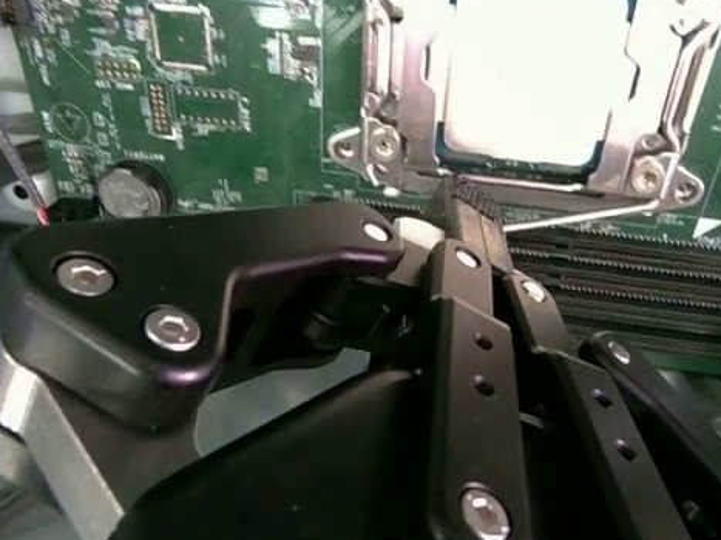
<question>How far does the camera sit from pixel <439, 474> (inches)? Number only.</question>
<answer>2.6</answer>
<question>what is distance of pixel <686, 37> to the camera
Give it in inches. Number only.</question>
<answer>5.3</answer>
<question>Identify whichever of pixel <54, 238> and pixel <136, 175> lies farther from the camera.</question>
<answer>pixel <136, 175></answer>
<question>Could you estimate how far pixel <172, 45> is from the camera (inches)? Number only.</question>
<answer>6.7</answer>
